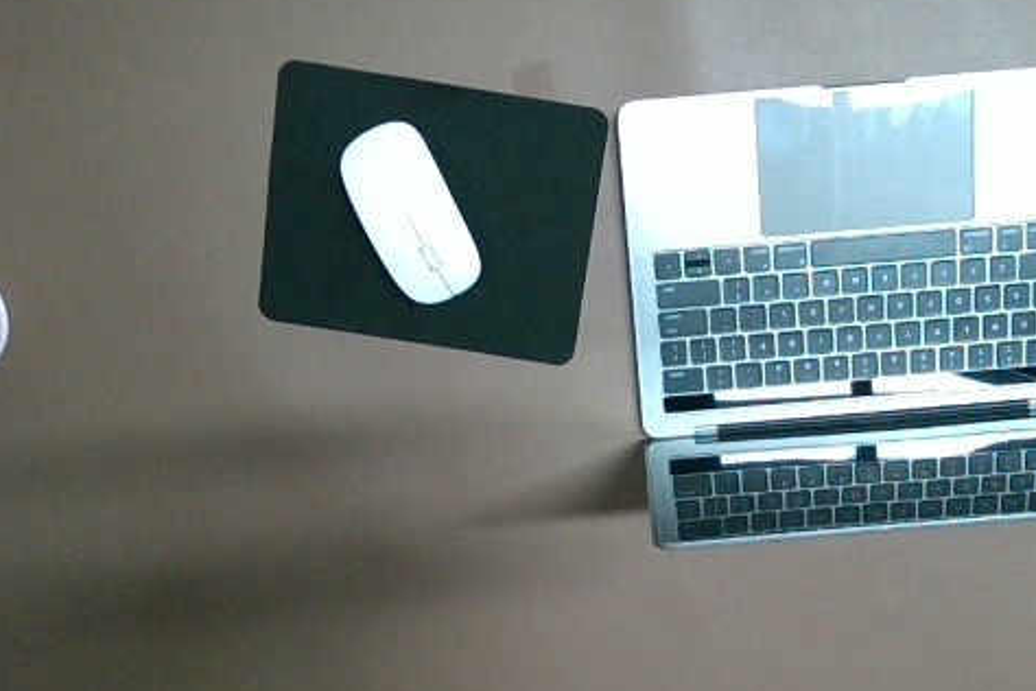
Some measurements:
(1) A crop window is centered on the white mouse seen at (401,197). To re-center it on the laptop seen at (866,263), which way should it slide, left or right?
Solution: Right
(2) If a list named the white mouse seen at (401,197) as the bulky one and the laptop seen at (866,263) as the compact one, would the list contain an error?
Solution: Yes
(3) If a printed copy of the photo were rotated by 180 degrees once, where would the laptop seen at (866,263) be, left or right?
Solution: Left
